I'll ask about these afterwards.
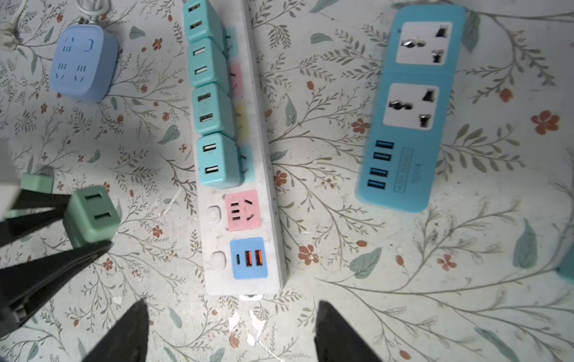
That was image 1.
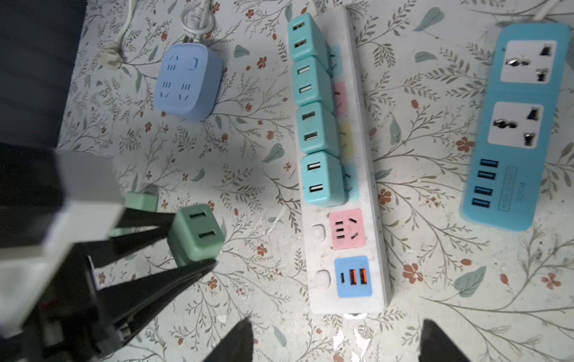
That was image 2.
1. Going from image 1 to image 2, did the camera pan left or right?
left
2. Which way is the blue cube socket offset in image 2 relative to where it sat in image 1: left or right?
right
